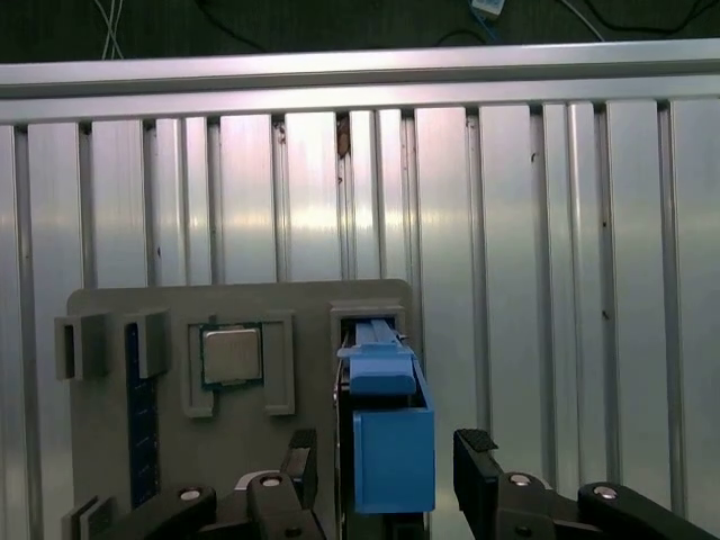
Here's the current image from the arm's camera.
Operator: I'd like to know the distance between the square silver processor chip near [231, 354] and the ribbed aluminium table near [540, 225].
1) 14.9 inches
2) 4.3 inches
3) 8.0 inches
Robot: 3)
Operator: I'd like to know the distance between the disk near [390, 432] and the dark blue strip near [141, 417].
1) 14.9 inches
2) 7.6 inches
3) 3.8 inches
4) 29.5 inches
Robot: 2)
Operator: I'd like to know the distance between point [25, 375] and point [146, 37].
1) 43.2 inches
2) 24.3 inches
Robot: 1)
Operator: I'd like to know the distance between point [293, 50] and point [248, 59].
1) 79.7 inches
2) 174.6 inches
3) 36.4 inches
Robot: 3)
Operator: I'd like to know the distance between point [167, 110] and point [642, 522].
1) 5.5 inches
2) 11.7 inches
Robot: 2)
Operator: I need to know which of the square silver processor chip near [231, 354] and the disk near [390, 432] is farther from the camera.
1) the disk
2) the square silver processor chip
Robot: 2)
